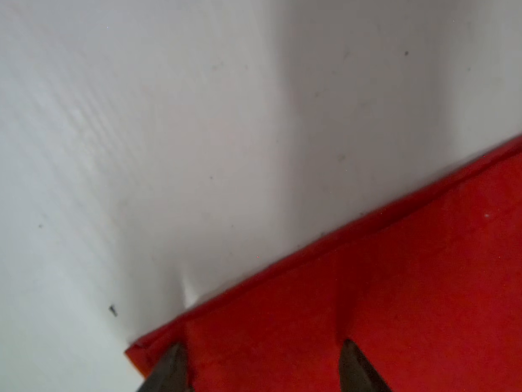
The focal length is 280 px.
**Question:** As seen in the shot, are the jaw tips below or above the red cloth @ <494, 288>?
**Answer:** below

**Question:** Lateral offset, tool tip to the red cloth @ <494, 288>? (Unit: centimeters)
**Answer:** 8.6 cm right

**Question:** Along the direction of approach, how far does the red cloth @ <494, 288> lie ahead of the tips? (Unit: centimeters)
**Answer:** 1.5 cm

